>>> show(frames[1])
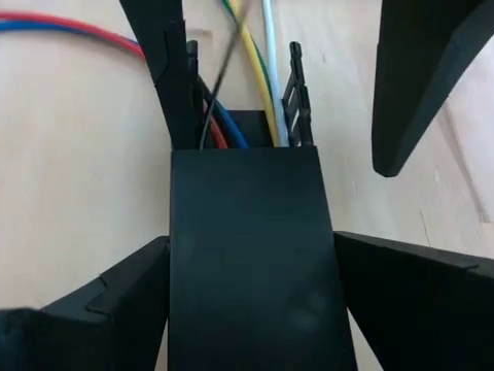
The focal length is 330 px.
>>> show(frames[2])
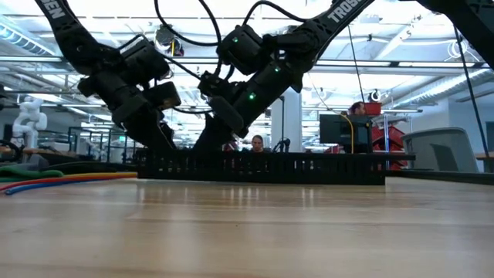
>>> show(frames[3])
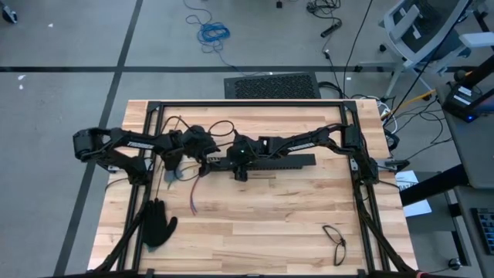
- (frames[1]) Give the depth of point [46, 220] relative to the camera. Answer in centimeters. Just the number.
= 15.1
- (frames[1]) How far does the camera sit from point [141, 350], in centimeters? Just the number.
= 7.1
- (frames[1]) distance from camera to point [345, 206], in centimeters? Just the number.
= 17.1
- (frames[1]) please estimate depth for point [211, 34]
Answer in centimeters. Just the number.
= 21.4
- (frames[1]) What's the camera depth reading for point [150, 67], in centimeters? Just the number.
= 9.8
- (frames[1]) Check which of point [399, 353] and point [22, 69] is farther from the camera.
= point [22, 69]
